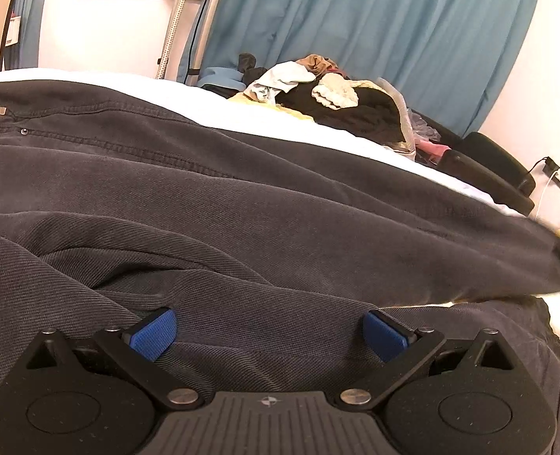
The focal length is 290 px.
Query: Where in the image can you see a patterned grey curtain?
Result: not in frame
Query: Give the pixel coordinates of a teal curtain.
Result: (371, 30)
Query: Estimate the distance from the camera to the spot at (210, 84). (Unit: cm) Just the number.
Result: 102.8
Query: What distance is the spot at (293, 7) from the camera at? (Unit: cm) Just the number.
Result: 105.5
